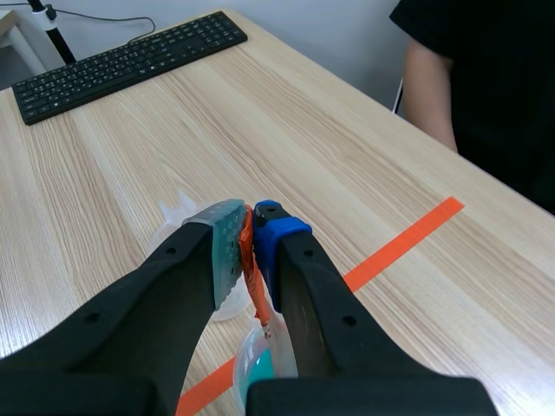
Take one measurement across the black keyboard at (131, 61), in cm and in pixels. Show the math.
True size ≈ 42.2 cm
Edges: (18, 106), (233, 22)
Apparent size = √((233 - 18)² + (106 - 22)²) = 231 px
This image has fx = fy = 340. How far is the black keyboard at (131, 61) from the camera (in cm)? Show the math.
Depth = focal length × true size / apparent size = 340 × 42.2 / 231 = 62.1 cm
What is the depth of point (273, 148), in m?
0.485
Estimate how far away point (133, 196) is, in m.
0.450
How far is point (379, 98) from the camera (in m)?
0.907
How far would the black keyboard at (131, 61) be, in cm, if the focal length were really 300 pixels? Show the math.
Depth = focal length × true size / apparent size = 300 × 42.2 / 231 = 54.8 cm
